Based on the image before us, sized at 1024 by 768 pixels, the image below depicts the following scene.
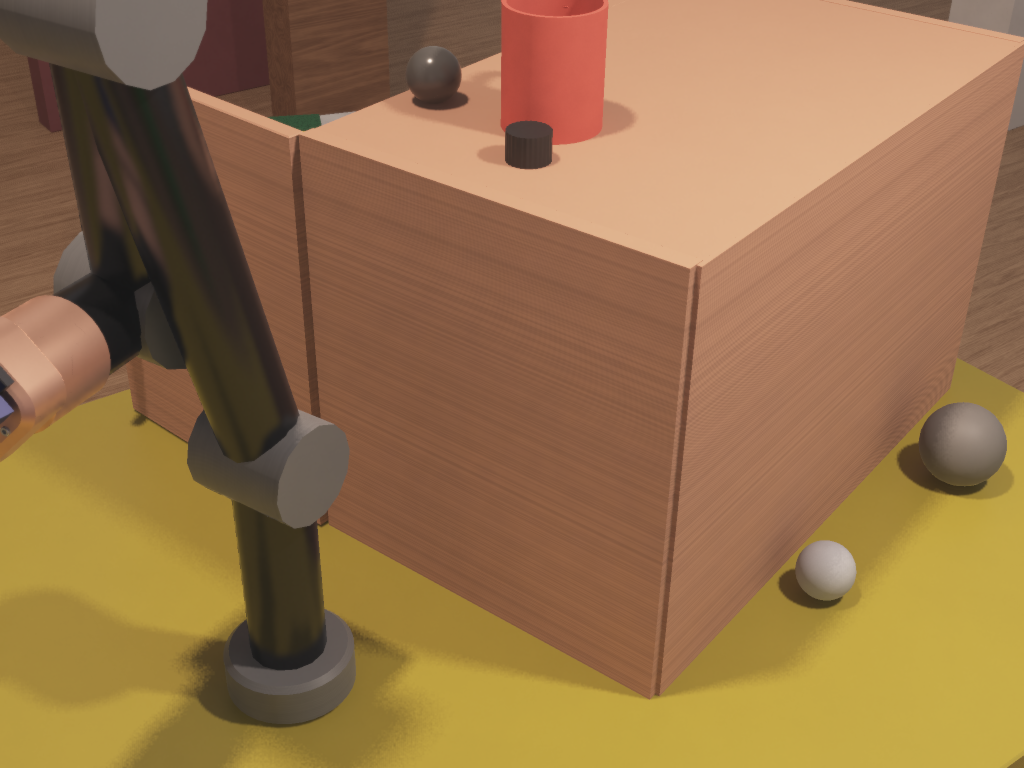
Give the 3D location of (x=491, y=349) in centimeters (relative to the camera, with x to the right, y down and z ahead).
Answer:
(-1.3, -2.3, 87.9)

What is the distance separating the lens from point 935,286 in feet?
3.68

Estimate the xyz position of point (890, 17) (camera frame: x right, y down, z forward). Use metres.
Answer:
(0.322, -0.311, 1.143)

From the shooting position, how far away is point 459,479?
0.96 meters

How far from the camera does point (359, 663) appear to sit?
0.96 meters

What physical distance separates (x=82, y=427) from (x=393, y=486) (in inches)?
13.87

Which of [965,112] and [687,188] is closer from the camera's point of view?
[687,188]

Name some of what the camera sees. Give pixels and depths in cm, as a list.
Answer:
- ball (962, 444): 110.0 cm

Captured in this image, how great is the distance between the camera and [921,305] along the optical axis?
110.9cm

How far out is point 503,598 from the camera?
0.98m

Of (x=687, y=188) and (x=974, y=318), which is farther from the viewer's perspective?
(x=974, y=318)

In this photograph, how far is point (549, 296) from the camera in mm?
826

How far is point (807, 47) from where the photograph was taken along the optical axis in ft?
3.52

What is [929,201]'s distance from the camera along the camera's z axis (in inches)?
40.69

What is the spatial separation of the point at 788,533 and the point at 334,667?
14.39 inches

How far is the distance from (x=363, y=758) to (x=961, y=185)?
0.65 meters

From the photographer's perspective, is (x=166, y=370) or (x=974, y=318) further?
(x=974, y=318)

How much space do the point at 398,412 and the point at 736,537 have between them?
25.6 cm
